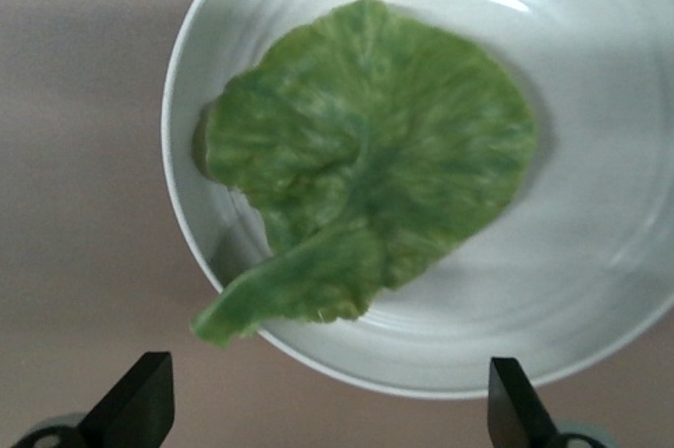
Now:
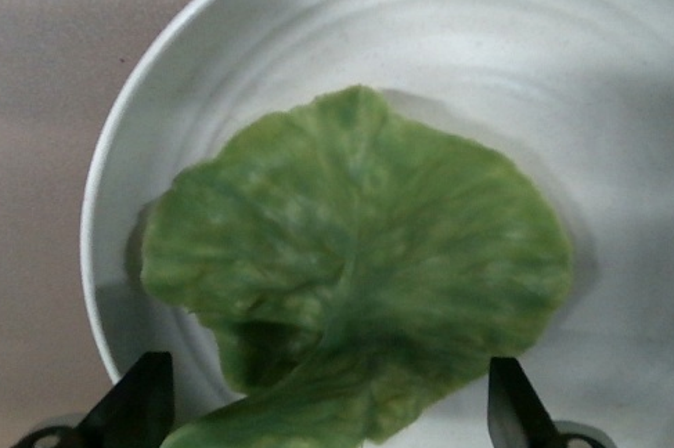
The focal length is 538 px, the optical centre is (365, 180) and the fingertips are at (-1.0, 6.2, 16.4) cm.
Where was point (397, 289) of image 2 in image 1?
[403, 164]
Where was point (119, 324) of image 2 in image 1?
[190, 198]
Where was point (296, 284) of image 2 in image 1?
[324, 163]
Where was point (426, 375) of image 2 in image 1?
[429, 235]
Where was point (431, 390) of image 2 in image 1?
[433, 249]
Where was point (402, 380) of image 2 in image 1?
[410, 241]
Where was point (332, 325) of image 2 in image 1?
[353, 195]
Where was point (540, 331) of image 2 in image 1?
[514, 189]
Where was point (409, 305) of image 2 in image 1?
[412, 175]
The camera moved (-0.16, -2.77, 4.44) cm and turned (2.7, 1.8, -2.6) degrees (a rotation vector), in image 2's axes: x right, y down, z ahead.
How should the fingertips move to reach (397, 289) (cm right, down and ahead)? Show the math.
In image 1: (403, 164)
Lens distortion: small
Without the rotation = (403, 164) rotated by (-2.7, -1.8, 2.6) degrees = (386, 191)
Disparity in y = 191 − 289 = -98 px
Pixels from centre = 191 − 180 = 11 px
Depth = (focal length × move down − pixels from centre × move ahead) / disparity = (538 × (-2.77) − 11 × 4.44) / (-98) = (-1490.26 − 48.84) / (-98) = -1539.1 / (-98) = 15.7 cm
Right of the camera = (x − centre x) × depth / focal length = (397 − 365) × 15.7 / 538 = 0.9 cm
Down from the camera = (y − centre y) × depth / focal length = (289 − 180) × 15.7 / 538 = 3.2 cm
From the fingertips = (right, down, depth) − fingertips = (0.9, 3.2, 15.7) − (-1.0, 6.2, 16.4) = (1.9, -3.0, -0.7) cm
Is that point where the fingertips would close? no
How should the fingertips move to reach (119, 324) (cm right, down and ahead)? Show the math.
In image 1: (190, 198)
Lens distortion: small
Without the rotation = (190, 198) rotated by (-2.7, -1.8, 2.6) degrees = (169, 215)
Disparity in y = 215 − 324 = -109 px
Pixels from centre = 215 − 180 = 35 px
Depth = (focal length × move down − pixels from centre × move ahead) / disparity = (538 × (-2.77) − 35 × 4.44) / (-109) = (-1490.26 − 155.4) / (-109) = -1645.66 / (-109) = 15.1 cm
Right of the camera = (x − centre x) × depth / focal length = (119 − 365) × 15.1 / 538 = -6.9 cm
Down from the camera = (y − centre y) × depth / focal length = (324 − 180) × 15.1 / 538 = 4.0 cm
From the fingertips = (right, down, depth) − fingertips = (-6.9, 4.0, 15.1) − (-1.0, 6.2, 16.4) = (-5.9, -2.2, -1.3) cm
Is that point where the fingertips would close? no
